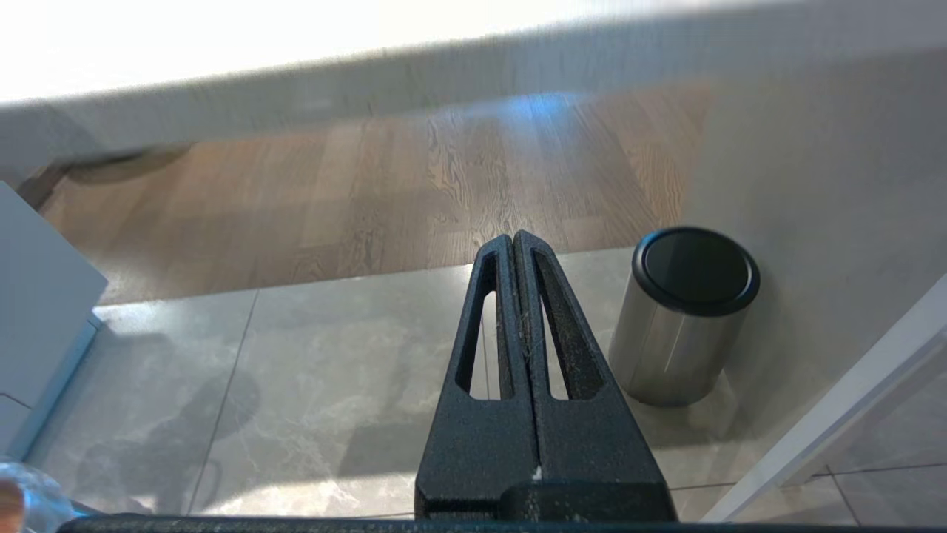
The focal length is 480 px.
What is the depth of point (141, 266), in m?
1.37
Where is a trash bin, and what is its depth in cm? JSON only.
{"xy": [692, 289], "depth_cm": 78.3}
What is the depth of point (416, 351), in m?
1.10
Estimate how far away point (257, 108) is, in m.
0.27
